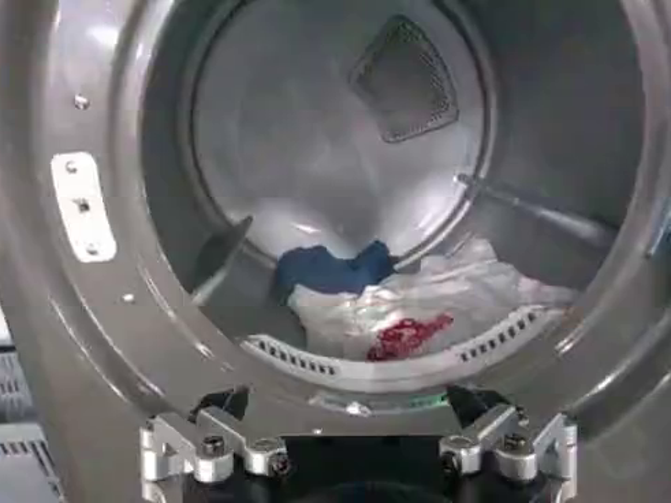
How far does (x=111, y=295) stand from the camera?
0.040 metres

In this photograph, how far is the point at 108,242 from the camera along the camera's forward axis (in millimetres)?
39

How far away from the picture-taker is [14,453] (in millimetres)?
74

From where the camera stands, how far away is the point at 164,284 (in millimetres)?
41

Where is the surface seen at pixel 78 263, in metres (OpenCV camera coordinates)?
(-0.023, 0.001, 0.039)

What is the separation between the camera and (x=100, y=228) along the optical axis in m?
0.038

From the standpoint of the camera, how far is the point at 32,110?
0.035m

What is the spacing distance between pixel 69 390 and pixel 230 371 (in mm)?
15

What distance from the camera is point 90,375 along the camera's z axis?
40 mm

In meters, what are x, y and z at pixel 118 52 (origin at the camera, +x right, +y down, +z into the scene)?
(-0.017, -0.016, 0.035)

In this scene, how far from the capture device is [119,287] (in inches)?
1.58
